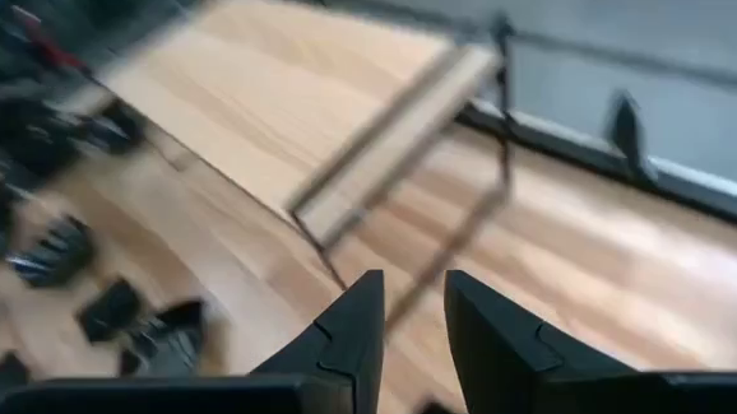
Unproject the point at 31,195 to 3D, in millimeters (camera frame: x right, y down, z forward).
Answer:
(-517, -17, 642)

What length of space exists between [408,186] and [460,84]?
0.168 meters

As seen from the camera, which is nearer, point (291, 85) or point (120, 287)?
point (291, 85)

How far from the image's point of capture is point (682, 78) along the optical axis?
5.097 feet

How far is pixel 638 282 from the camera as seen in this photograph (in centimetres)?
32.5

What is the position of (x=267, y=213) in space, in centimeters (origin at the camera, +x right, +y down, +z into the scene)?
(-11.8, 0.7, 48.5)

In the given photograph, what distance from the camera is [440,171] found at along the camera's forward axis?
45.1 centimetres

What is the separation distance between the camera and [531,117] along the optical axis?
1.455 feet

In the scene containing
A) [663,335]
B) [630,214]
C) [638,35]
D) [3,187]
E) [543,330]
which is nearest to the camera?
[543,330]

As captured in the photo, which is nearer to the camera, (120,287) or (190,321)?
(190,321)

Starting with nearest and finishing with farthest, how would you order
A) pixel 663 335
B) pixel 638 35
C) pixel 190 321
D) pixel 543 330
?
pixel 543 330, pixel 663 335, pixel 190 321, pixel 638 35

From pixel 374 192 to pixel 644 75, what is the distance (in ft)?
5.952

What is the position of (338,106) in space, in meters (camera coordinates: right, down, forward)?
(-0.023, -0.077, 0.320)

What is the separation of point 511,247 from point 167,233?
1.313 feet

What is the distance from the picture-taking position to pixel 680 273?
31.9 centimetres

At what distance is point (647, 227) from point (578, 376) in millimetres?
366

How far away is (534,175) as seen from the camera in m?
0.411

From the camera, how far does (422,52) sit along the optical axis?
333 mm

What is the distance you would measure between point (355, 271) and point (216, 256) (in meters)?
0.169

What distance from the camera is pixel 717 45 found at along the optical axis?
1615mm

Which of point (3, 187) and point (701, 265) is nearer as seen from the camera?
point (701, 265)

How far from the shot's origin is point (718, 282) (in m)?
0.308

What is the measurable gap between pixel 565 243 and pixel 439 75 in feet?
0.610
